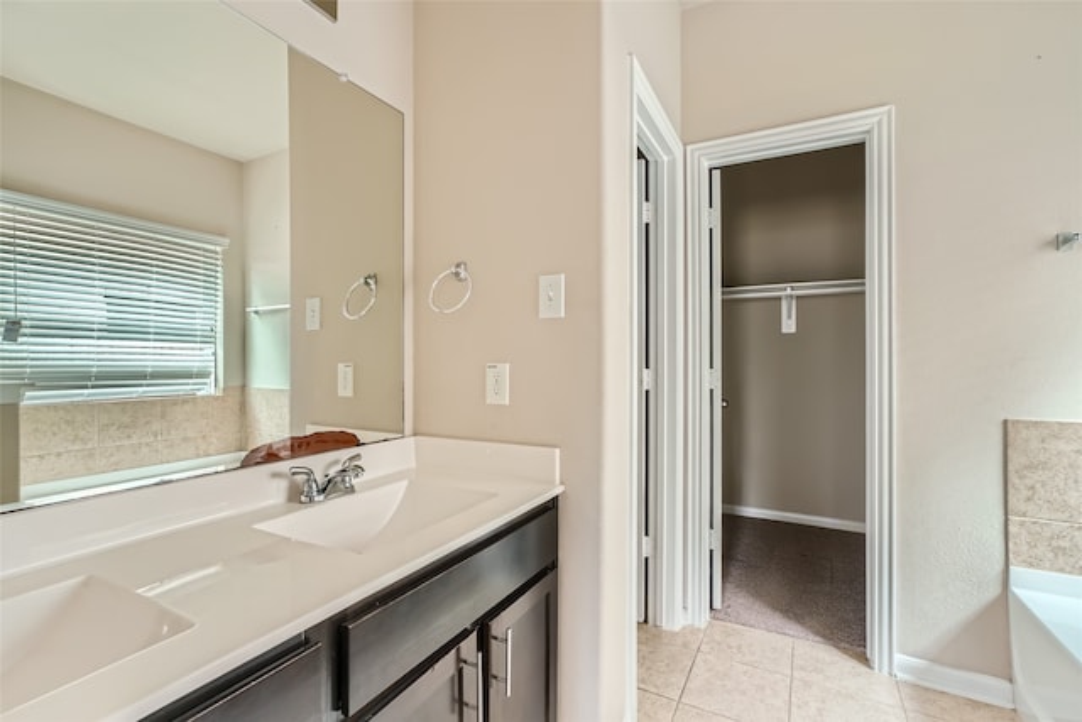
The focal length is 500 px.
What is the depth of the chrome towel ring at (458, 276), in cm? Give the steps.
Endpoints: (454, 263), (454, 312)
Real span ≈ 15.3 cm
Span in pixels = 312 - 263 = 49 px
Distance = focal length × real span / span in pixels = 500 × 15.3 / 49 = 156.1 cm
